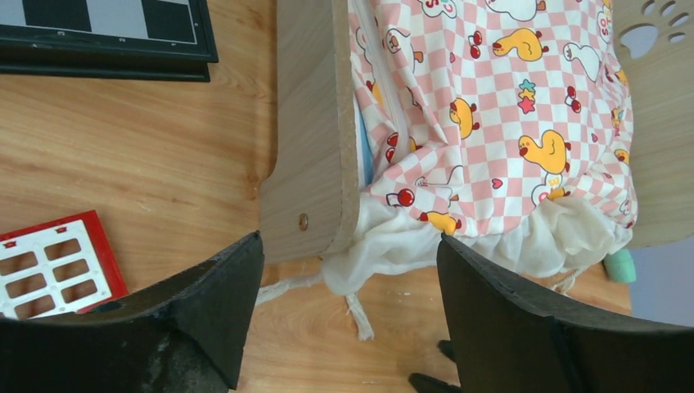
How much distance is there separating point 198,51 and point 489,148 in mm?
259

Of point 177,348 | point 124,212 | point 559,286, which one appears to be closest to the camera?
point 177,348

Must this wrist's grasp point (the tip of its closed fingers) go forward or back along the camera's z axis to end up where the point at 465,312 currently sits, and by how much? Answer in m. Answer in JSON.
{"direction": "back", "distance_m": 0.036}

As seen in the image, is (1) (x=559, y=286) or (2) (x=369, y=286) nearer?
(2) (x=369, y=286)

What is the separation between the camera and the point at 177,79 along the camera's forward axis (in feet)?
1.02

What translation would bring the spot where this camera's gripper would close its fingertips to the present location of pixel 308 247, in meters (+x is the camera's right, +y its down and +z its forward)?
(-0.030, 0.015, 0.090)

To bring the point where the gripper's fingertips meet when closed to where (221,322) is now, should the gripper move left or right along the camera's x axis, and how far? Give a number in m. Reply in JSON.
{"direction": "left", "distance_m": 0.036}

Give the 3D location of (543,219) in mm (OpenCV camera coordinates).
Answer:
(185, 19, 345)

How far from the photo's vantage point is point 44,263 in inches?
8.47

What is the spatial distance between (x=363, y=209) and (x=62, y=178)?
8.70 inches

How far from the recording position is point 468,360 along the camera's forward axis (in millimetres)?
110

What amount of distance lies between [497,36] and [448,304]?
0.946 ft

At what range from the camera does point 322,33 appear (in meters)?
0.25

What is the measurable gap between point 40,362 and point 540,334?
0.08 metres

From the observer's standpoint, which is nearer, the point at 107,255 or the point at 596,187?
the point at 107,255

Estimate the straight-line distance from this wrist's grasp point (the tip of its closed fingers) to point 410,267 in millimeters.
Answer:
120

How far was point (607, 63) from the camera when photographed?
0.42 meters

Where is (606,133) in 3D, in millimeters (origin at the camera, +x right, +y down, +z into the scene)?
(251, -67, 349)

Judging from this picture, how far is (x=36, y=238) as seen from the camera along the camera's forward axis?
0.21 m

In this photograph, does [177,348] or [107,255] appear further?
[107,255]

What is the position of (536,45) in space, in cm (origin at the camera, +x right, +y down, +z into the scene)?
(17.0, -14.4, 32.6)

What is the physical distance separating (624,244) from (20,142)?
62.3 cm

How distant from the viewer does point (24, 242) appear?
212 millimetres

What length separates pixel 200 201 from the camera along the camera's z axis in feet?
1.00

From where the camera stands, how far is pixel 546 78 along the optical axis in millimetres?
318

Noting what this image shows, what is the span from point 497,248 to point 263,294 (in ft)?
0.71

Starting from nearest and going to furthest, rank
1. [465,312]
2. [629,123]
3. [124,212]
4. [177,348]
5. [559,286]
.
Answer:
[177,348]
[465,312]
[124,212]
[629,123]
[559,286]
